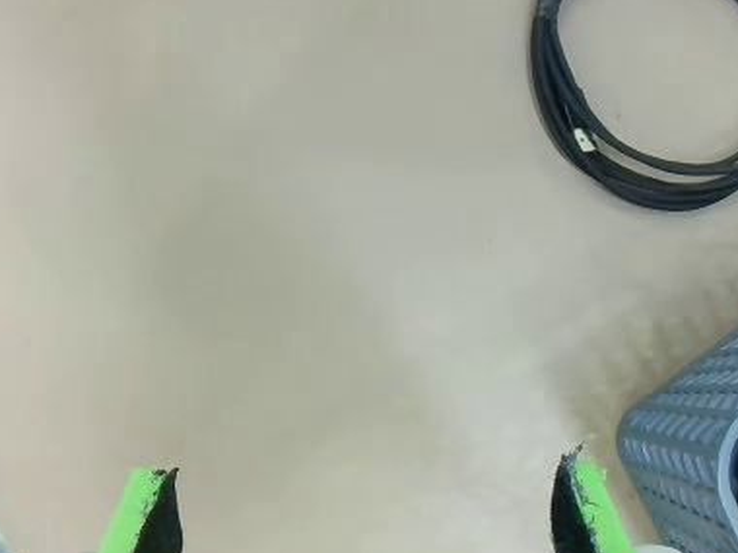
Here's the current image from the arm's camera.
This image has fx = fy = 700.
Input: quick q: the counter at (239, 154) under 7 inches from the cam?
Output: nope
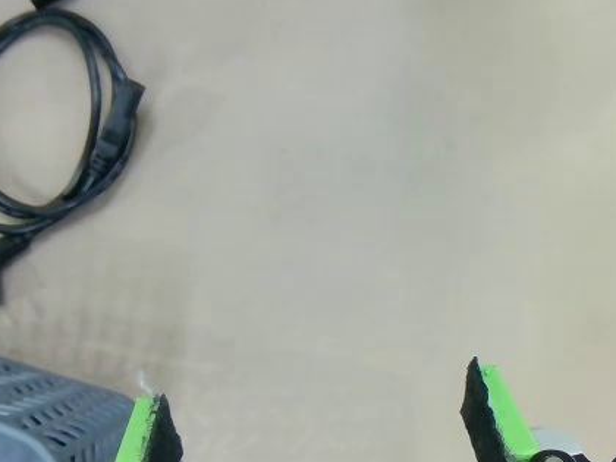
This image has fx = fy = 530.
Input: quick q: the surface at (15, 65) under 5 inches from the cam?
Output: nope
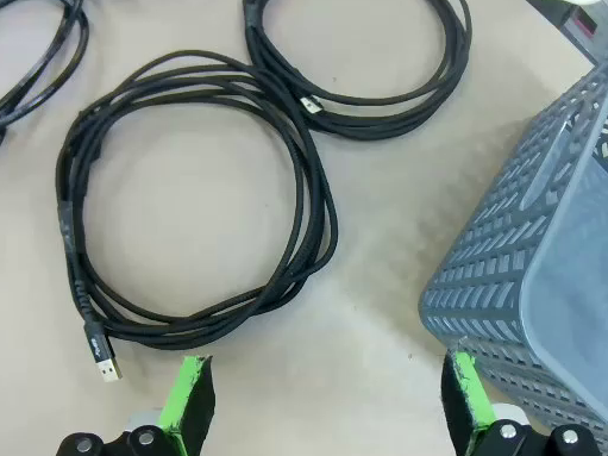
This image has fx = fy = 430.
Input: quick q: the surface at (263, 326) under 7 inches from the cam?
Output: nope
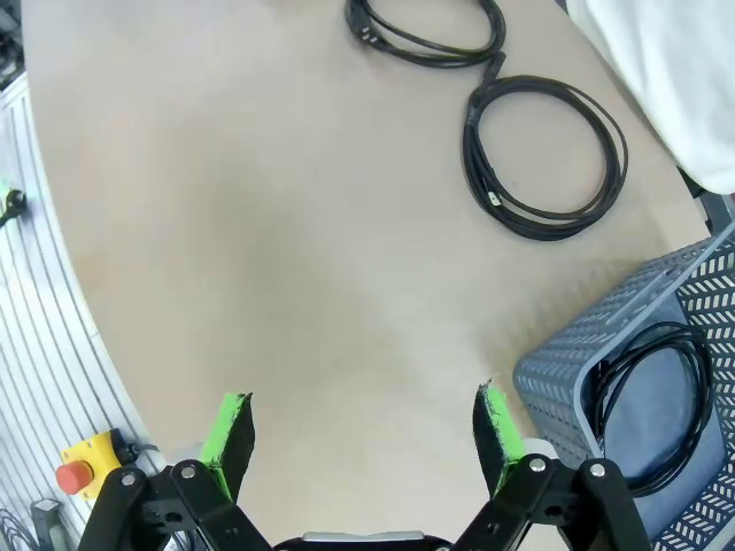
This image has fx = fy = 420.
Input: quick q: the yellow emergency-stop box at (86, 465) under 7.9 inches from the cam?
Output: nope
